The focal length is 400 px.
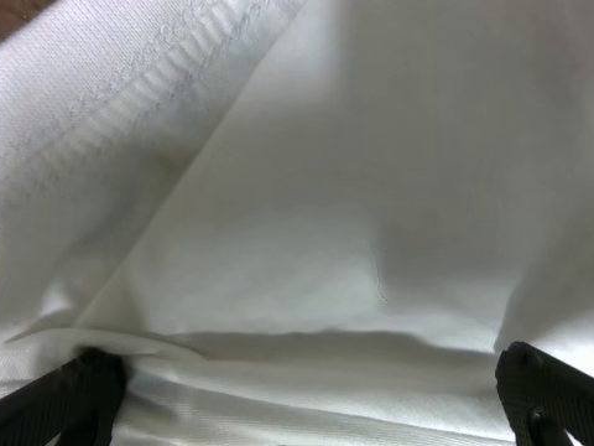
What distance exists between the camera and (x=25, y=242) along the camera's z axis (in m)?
0.088

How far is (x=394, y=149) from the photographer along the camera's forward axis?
0.086 metres

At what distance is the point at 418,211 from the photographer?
9.1 cm

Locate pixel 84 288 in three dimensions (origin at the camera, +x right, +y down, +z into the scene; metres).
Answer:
(-0.049, 0.015, 0.095)

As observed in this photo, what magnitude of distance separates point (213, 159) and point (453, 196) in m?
0.054

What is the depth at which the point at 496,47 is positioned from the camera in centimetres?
8.0

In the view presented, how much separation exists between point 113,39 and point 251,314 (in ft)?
0.211

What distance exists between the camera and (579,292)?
9.8 cm

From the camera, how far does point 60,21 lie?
7.4cm

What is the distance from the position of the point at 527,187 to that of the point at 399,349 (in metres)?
0.050

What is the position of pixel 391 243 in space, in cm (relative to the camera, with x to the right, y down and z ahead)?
(2.2, 0.5, 9.2)

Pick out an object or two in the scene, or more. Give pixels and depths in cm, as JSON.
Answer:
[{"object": "stitched hem", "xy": [134, 86], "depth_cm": 8.0}]

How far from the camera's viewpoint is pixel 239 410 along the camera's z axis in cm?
10.4

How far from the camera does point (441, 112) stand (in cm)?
8.4

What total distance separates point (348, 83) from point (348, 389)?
0.245 ft
